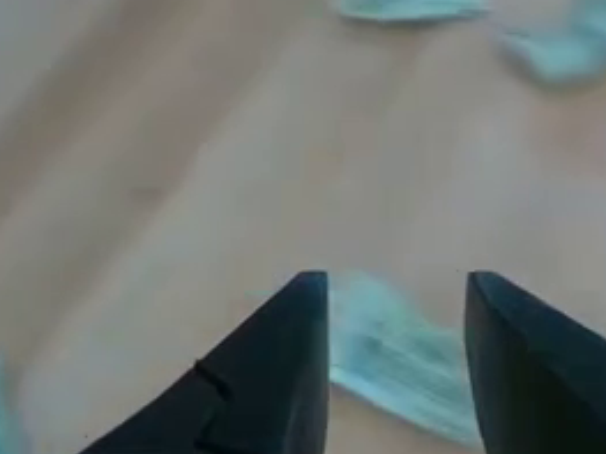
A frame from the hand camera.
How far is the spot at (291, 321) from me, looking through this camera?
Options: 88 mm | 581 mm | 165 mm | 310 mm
88 mm
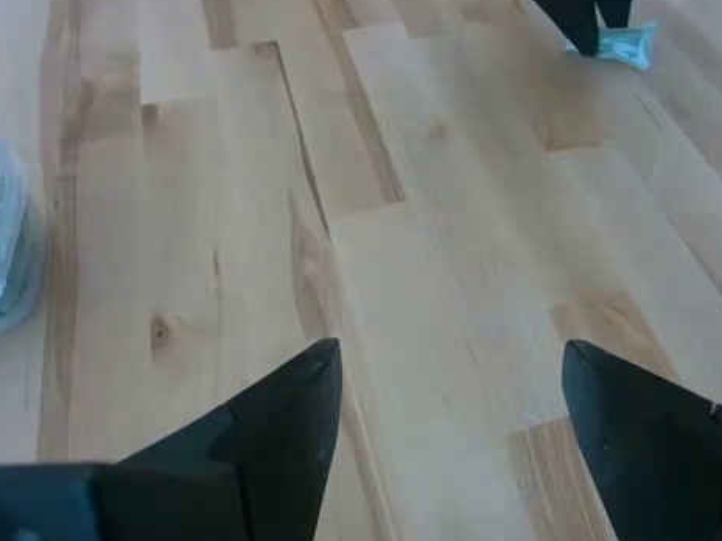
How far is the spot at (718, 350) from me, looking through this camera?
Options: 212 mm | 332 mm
212 mm
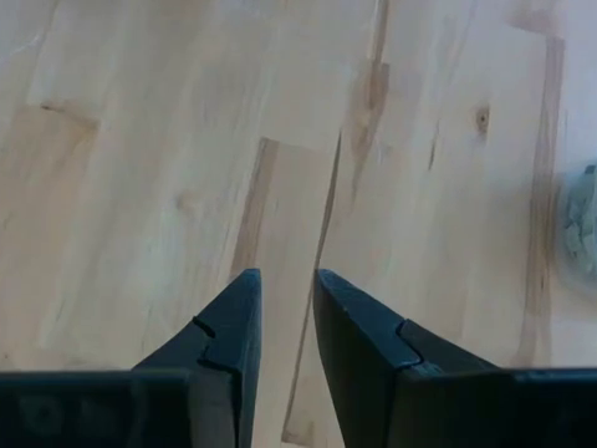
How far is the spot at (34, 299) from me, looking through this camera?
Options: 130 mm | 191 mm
191 mm
